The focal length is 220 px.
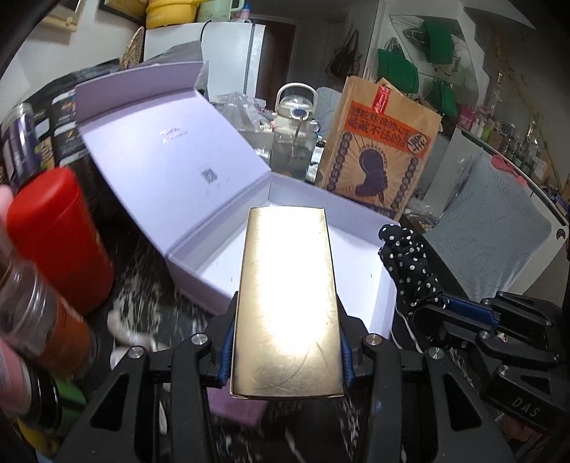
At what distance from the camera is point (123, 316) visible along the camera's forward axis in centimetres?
19.0

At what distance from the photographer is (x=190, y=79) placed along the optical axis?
272 mm

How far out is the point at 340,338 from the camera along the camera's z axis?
3.25 inches

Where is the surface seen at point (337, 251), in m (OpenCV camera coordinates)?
(0.077, 0.015, 0.313)

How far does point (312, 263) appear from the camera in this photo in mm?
104

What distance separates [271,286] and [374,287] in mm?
223

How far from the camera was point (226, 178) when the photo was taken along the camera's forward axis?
0.276 m

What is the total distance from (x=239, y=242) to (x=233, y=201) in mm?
57

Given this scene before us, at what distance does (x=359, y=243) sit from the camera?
331 millimetres

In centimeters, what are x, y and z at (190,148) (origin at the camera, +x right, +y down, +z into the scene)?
(-12.4, -12.3, 25.3)

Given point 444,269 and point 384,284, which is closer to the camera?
point 384,284

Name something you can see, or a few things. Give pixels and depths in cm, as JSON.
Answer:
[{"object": "gold box", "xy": [286, 302], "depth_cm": 9.1}]

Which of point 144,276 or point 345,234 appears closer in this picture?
point 144,276

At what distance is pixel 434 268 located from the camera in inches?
12.70

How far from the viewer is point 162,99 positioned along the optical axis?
0.245m

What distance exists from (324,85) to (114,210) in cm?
269.4

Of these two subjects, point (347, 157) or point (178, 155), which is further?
point (347, 157)

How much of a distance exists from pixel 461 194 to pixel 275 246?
0.904 meters
